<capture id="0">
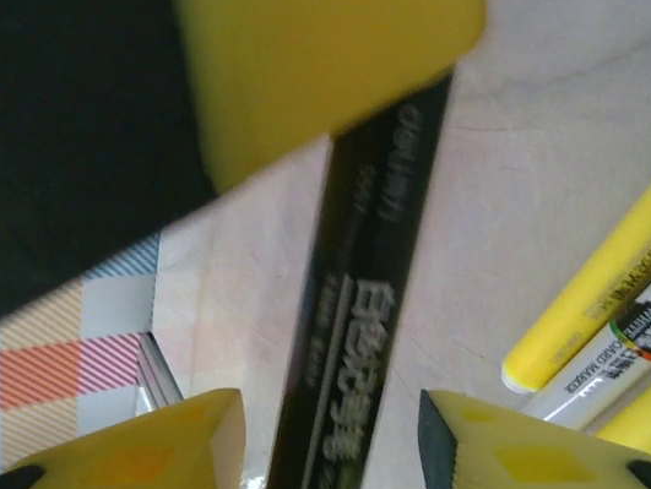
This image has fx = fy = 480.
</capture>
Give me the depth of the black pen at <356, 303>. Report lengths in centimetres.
6.8cm

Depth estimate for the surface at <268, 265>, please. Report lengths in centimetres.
34.6cm

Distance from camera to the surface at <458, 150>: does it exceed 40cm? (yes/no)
No

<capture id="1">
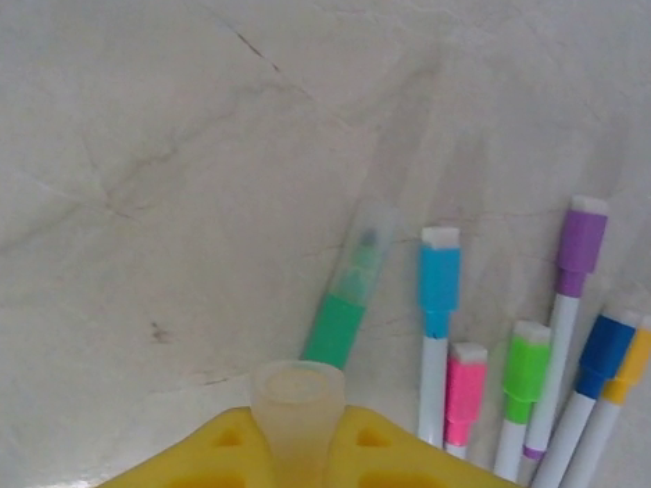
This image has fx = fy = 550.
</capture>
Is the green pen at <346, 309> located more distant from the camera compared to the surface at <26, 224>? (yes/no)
Yes

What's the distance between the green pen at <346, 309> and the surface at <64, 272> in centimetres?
9.3cm

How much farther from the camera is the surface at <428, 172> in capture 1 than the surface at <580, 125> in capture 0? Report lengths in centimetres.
4.5cm

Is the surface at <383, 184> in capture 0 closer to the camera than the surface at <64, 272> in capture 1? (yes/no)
Yes

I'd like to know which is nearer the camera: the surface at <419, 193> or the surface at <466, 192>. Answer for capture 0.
The surface at <419, 193>

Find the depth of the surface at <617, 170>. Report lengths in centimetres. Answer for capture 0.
15.0cm

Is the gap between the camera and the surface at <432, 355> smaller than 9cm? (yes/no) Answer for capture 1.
No

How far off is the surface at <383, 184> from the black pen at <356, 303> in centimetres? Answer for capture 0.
1.7cm

